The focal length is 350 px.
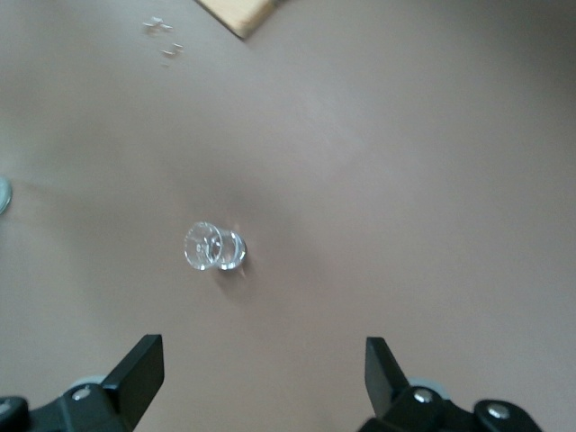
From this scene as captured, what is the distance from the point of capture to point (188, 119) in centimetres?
47.7

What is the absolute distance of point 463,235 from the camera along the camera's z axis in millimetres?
340

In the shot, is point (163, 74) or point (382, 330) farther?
point (163, 74)

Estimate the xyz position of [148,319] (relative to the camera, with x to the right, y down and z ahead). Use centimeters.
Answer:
(-18.1, 13.1, 44.4)

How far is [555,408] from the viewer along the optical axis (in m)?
0.295

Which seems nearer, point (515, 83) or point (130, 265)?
point (515, 83)

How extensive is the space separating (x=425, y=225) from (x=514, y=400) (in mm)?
173

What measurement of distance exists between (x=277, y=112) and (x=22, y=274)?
46.6 cm

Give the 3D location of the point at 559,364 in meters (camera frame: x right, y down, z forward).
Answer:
(0.233, 0.128, 0.299)

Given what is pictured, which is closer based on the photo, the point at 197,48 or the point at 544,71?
the point at 544,71

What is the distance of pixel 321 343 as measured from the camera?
368 millimetres

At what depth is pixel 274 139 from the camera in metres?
0.427

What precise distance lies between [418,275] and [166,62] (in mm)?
451

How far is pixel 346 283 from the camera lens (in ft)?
1.215

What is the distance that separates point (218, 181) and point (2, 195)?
39.5cm

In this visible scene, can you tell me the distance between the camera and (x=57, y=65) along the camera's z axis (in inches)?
23.25

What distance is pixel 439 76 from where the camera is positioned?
0.374m

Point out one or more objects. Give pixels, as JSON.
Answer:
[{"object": "glass", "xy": [214, 246]}]
